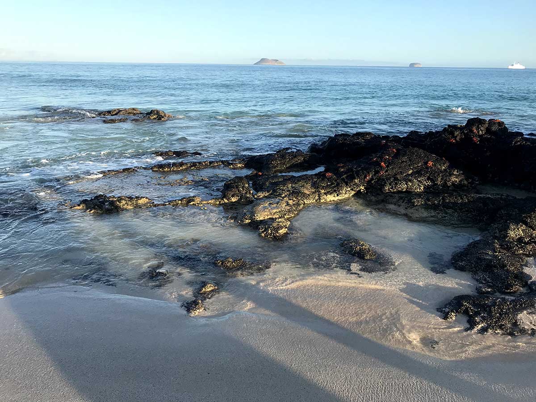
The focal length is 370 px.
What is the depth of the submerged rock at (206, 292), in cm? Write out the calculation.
Endpoints: (197, 298), (214, 283)
Real size ≈ 33.7 cm
Size in pixels = √((214 − 197)² + (298 − 283)²) = 23 px
Depth = focal length × real size / size in pixels = 370 × 33.7 / 23 = 542.1 cm
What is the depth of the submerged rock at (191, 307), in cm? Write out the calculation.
Endpoints: (180, 307), (203, 301)
Real size ≈ 31.7 cm
Size in pixels = √((203 − 180)² + (307 − 301)²) = 24 px
Depth = focal length × real size / size in pixels = 370 × 31.7 / 24 = 488.7 cm
